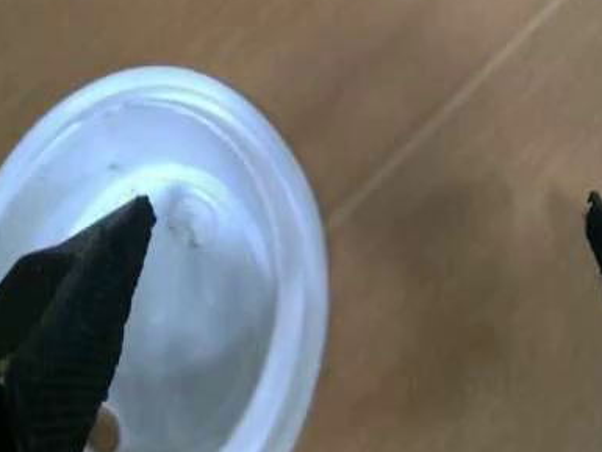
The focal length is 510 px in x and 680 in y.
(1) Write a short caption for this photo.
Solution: Black gripper over a round white container
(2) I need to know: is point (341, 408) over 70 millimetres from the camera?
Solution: Yes.
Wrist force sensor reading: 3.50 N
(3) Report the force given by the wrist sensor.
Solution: 3.50 N
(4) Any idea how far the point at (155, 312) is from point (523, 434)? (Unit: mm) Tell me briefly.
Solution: Somewhere around 108 millimetres.
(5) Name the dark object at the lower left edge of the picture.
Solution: A black gripper finger
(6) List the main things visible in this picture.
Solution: White round container or lid, black gripper fingers, brown surface
